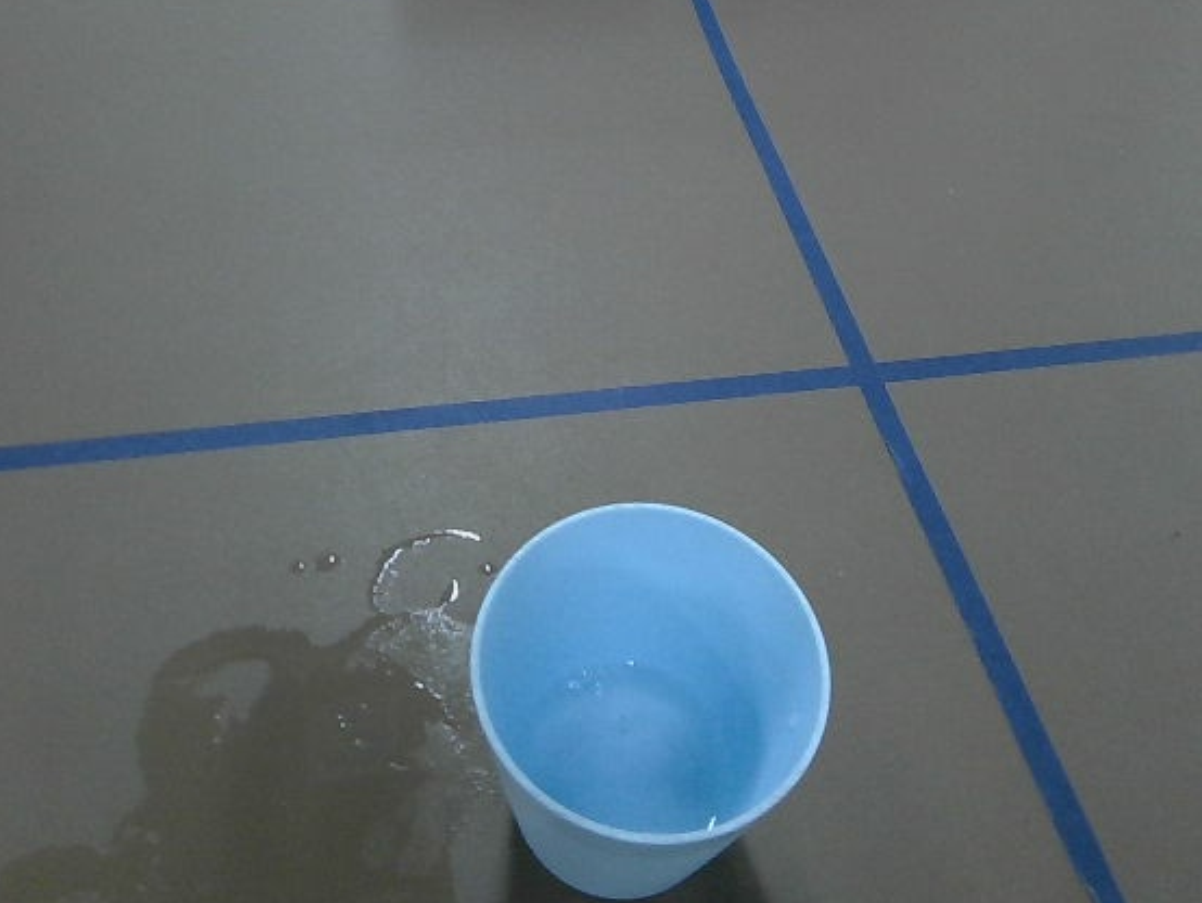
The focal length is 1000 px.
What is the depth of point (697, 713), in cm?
27.7
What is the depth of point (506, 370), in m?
0.376
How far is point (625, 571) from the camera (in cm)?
25.5
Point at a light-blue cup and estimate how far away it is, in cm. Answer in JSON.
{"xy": [651, 676], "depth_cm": 28.5}
